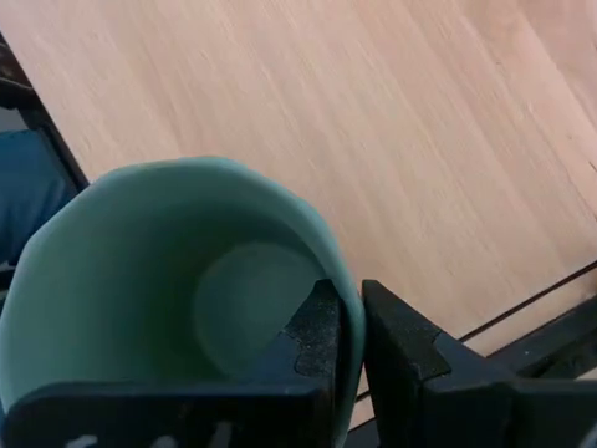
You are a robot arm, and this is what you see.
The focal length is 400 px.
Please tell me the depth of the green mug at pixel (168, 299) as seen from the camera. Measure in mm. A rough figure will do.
156
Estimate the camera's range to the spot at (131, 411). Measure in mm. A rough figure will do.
36
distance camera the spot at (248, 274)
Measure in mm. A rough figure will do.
166
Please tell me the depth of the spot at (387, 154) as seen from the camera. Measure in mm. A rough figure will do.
181
